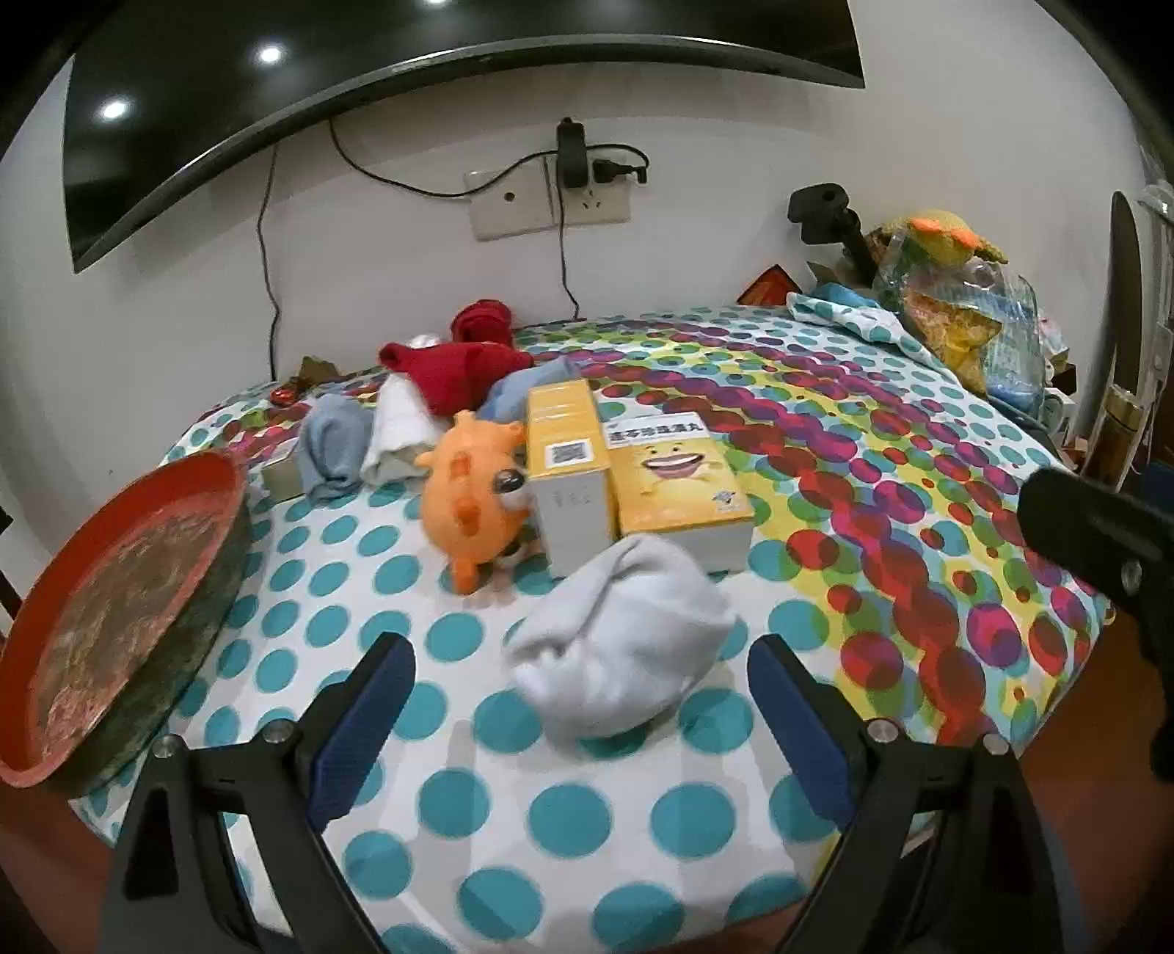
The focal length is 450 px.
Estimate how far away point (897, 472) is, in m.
0.208
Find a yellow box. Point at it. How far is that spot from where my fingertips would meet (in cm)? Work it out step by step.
Where the fingertips would meet: at (579, 623), depth ≈ 13.1 cm
Yellow box: at (569, 465), depth ≈ 16.2 cm
Forward = object depth - fingertip depth = 16.2 - 13.1 = 3.1 cm
Right of the fingertips ≈ -0.4 cm
Down from the fingertips ≈ -4.9 cm
Distance = √(forward² + right² + down²) = √(3.1² + (-0.4)² + (-4.9)²) = 5.8 cm
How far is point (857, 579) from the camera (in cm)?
16.0
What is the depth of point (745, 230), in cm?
44.1
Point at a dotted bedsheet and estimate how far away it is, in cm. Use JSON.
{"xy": [894, 571], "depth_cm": 15.8}
